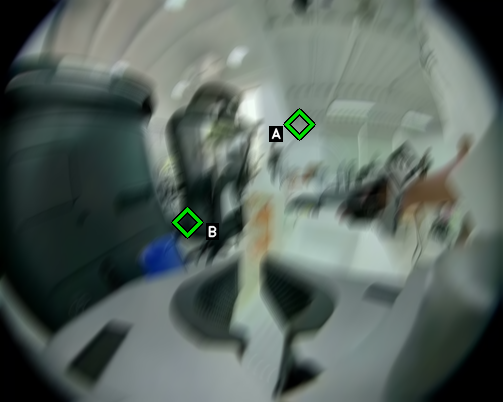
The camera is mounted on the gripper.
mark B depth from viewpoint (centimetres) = 55
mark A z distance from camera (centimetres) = 406
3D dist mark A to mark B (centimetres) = 518
